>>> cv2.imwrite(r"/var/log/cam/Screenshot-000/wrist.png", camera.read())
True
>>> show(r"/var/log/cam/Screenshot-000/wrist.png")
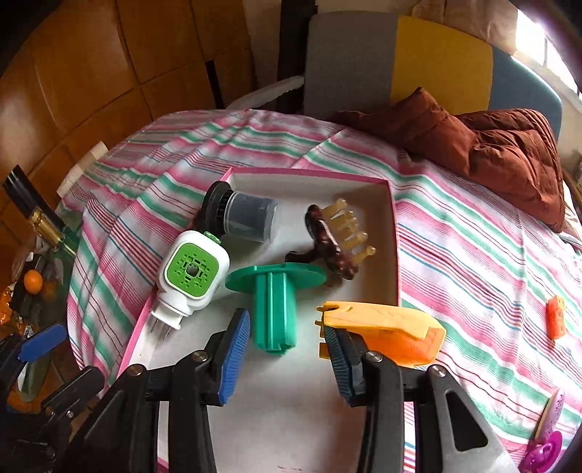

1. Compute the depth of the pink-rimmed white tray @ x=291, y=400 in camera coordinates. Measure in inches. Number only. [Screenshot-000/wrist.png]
5.2
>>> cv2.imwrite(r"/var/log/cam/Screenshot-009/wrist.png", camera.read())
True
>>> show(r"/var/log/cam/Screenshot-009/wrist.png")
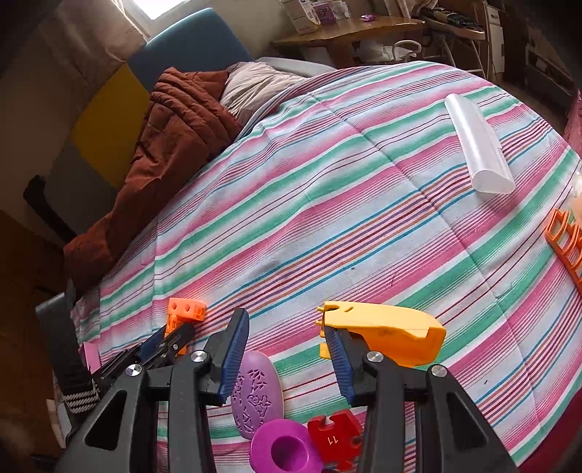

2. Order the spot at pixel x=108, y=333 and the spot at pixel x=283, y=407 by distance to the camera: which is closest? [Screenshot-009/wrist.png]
spot at pixel x=283, y=407
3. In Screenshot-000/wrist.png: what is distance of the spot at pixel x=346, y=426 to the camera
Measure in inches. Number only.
4.6
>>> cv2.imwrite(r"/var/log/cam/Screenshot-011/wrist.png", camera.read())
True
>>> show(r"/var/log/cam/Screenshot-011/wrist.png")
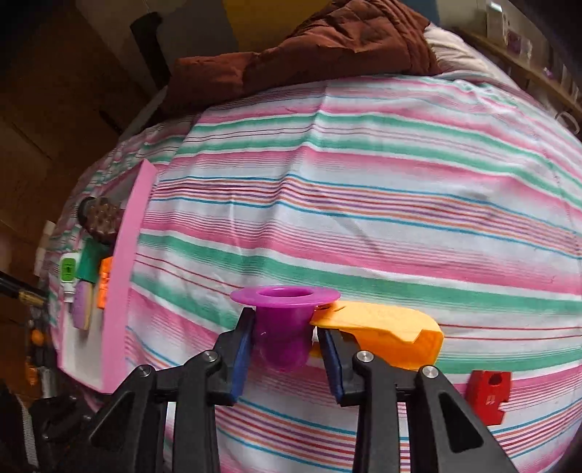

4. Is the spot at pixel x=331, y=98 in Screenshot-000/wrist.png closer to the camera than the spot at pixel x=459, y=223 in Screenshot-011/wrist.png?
no
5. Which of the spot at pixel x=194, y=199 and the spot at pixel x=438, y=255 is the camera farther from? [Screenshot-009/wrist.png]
spot at pixel x=194, y=199
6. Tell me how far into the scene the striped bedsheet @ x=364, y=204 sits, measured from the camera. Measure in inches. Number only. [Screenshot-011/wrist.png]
6.4
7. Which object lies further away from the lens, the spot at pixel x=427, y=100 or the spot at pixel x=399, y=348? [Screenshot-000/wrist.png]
spot at pixel x=427, y=100
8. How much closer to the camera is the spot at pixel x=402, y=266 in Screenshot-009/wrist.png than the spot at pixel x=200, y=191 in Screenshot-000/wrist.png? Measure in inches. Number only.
5.1
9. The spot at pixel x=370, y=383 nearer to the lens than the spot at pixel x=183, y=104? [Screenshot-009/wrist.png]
yes
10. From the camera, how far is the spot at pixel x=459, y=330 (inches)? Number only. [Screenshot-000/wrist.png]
5.6
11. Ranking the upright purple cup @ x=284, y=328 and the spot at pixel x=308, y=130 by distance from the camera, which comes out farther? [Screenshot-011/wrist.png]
spot at pixel x=308, y=130
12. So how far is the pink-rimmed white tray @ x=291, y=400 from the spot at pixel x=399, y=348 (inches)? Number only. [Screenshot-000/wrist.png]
3.4
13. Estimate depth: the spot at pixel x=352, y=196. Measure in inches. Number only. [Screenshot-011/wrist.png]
6.6
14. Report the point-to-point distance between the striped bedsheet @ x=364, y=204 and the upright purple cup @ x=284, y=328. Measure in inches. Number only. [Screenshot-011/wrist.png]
4.5
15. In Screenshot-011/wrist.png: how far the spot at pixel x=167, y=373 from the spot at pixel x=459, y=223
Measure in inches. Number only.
7.9
